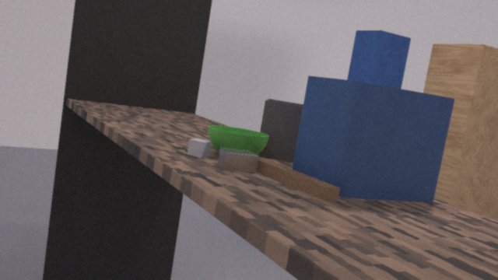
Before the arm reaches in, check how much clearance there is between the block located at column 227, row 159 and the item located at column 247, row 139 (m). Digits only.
0.03
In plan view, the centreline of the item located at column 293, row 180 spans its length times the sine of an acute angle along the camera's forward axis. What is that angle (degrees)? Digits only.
58
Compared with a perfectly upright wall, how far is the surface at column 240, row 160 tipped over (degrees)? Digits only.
0
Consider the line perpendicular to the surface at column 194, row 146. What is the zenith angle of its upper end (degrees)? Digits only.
90
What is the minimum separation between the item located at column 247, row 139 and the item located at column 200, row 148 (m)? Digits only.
0.01
